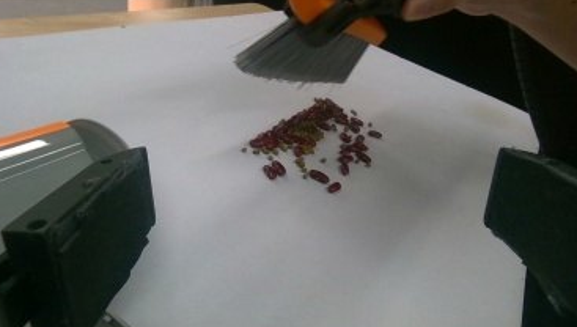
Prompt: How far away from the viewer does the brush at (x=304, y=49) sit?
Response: About 26.4 cm

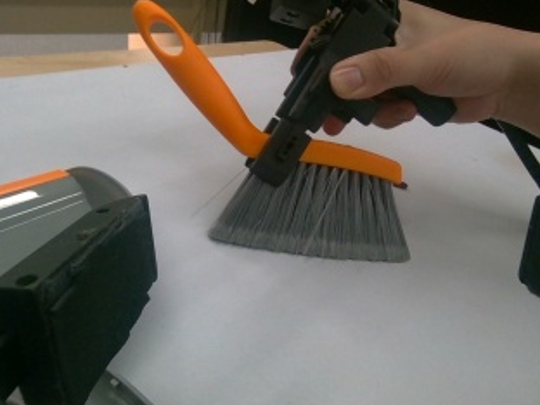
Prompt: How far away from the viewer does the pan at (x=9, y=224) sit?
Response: About 22.1 cm

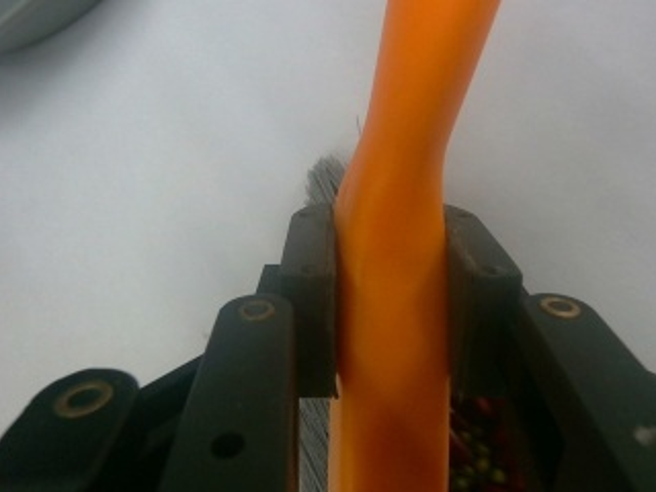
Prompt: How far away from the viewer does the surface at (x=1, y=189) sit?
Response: About 20.9 cm

